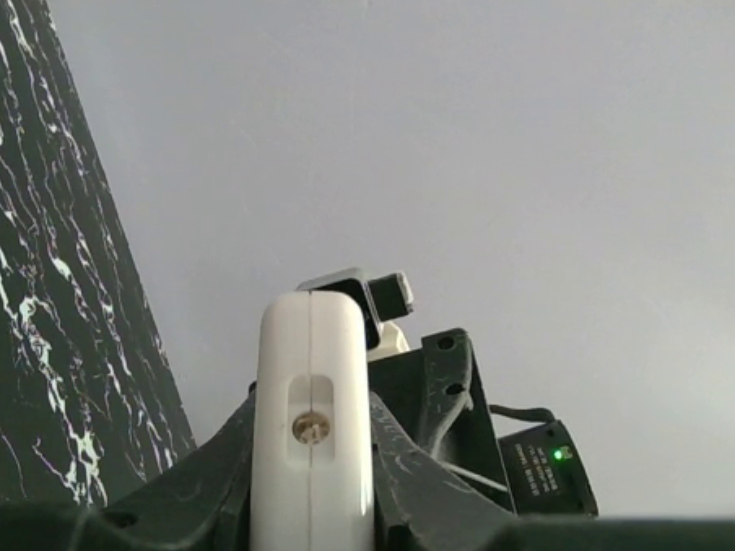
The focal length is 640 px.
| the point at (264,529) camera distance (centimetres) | 7.6 |
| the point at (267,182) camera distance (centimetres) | 75.6 |
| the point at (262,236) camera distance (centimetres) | 76.1 |
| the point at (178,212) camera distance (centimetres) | 75.2 |
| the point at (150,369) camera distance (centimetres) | 64.0 |
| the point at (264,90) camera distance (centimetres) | 74.8 |
